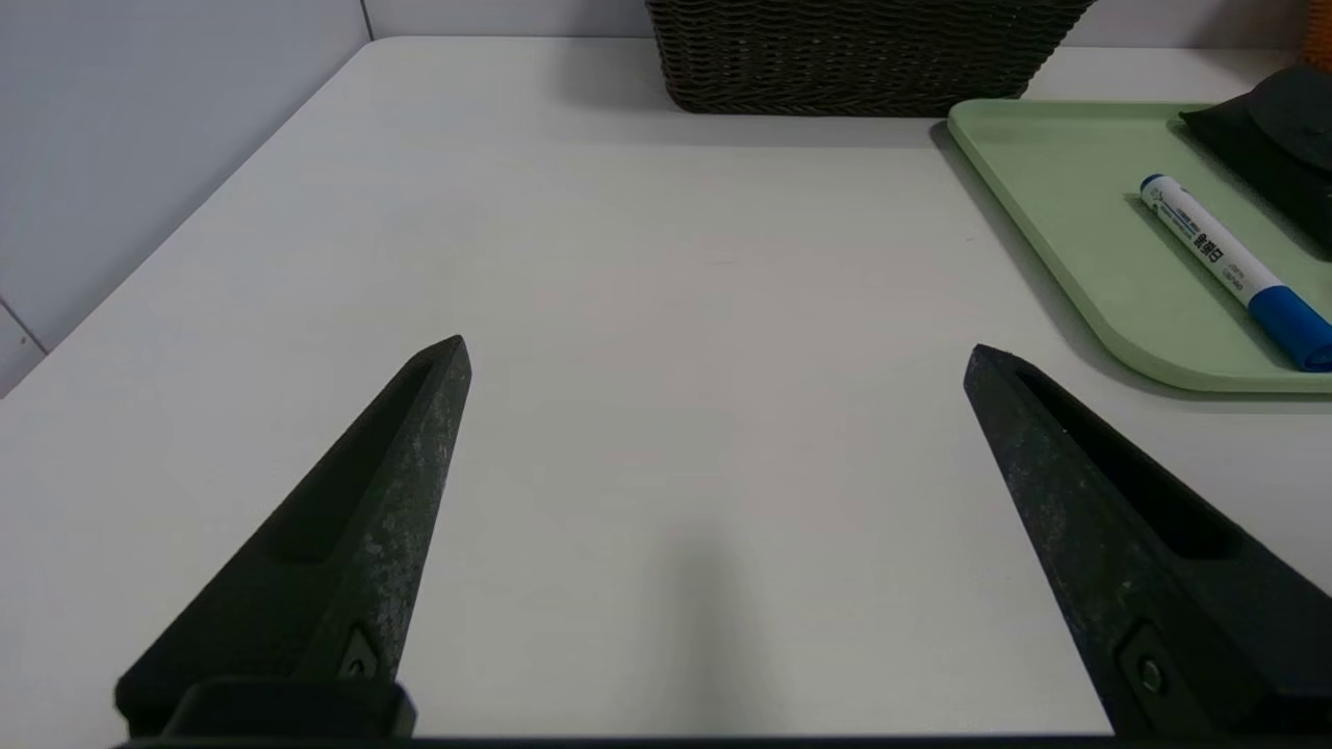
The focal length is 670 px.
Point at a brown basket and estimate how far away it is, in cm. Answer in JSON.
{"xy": [895, 58], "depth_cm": 41.1}
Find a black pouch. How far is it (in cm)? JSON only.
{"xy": [1264, 131], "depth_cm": 36.7}
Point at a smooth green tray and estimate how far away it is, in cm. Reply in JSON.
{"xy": [1066, 154], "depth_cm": 39.8}
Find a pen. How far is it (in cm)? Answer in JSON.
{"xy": [1287, 318], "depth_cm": 26.6}
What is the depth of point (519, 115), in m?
0.444
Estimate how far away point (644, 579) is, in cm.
19.6
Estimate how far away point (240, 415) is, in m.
0.244
